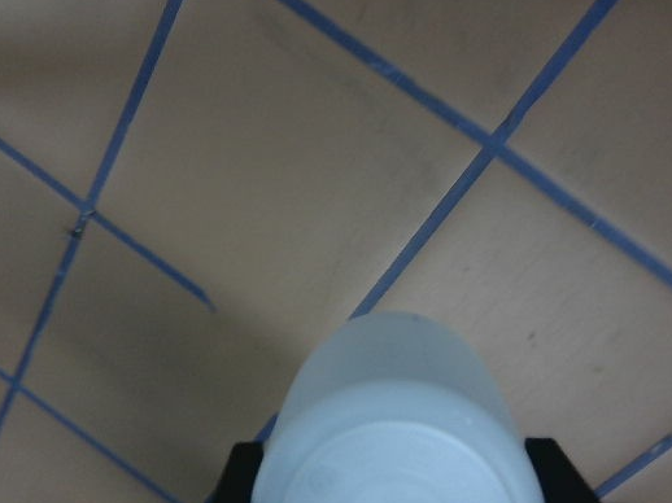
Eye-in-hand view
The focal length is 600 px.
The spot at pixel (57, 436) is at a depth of 65.2 cm.
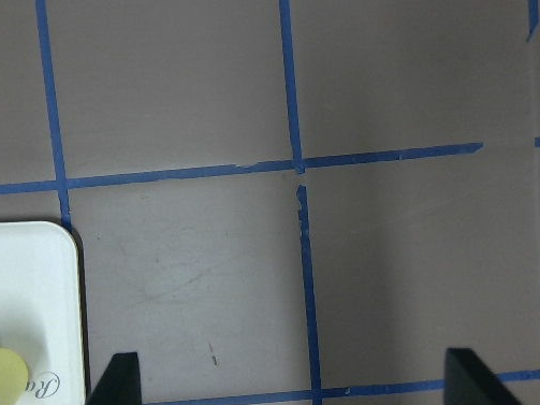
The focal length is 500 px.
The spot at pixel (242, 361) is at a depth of 52.1 cm.
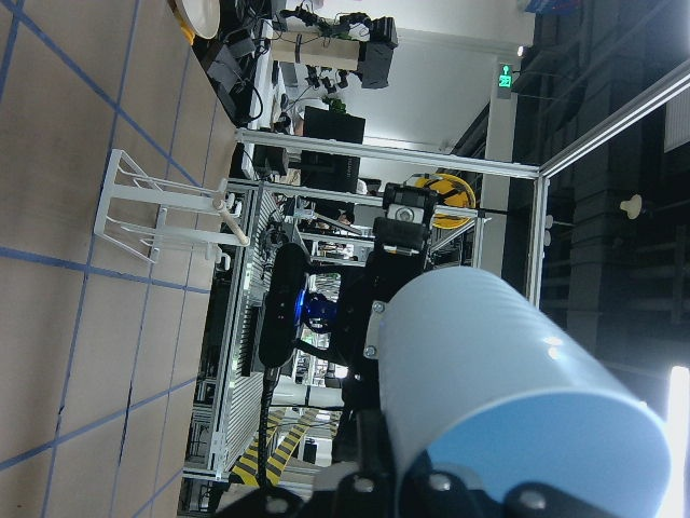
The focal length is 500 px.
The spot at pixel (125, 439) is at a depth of 93.5 cm.
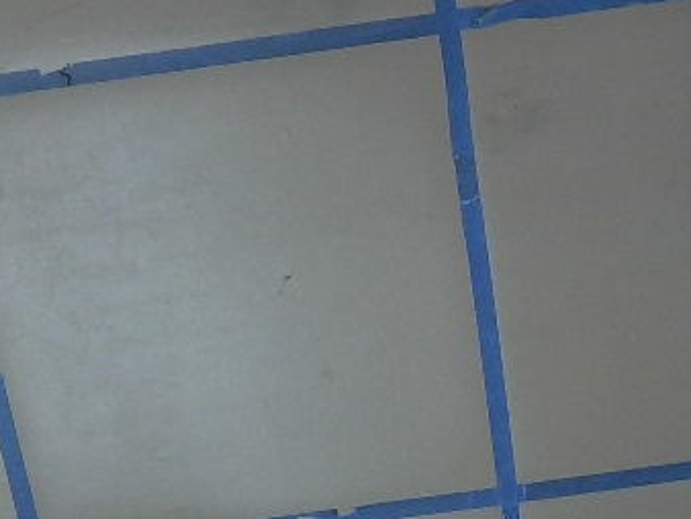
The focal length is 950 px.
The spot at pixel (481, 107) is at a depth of 44.3 cm.
